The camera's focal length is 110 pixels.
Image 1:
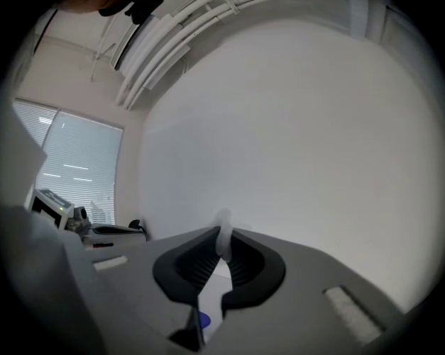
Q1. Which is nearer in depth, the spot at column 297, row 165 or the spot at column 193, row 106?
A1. The spot at column 297, row 165

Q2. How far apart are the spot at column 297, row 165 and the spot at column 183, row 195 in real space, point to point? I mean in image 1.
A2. ~61 cm

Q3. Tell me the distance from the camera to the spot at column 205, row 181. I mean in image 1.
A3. ~54 cm

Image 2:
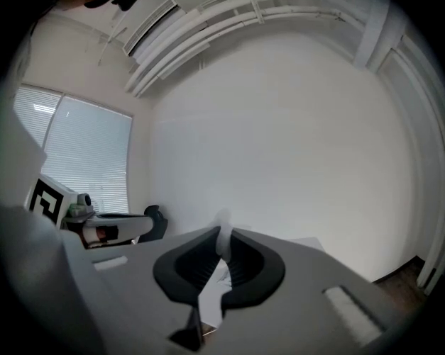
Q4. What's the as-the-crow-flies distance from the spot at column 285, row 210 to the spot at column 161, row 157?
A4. ~131 cm

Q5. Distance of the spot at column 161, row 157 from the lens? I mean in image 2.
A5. ~115 cm

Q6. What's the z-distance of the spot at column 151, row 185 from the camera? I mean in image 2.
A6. ~124 cm

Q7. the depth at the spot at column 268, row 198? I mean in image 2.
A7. ~64 cm

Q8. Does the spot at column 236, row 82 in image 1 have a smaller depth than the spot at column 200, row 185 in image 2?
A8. Yep

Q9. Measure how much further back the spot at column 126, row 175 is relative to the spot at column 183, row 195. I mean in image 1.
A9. ~48 cm

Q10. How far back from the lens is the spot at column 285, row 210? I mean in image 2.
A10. ~59 cm

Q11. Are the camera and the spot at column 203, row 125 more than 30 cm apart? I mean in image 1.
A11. Yep

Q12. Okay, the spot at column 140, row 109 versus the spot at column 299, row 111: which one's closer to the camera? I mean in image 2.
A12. The spot at column 299, row 111

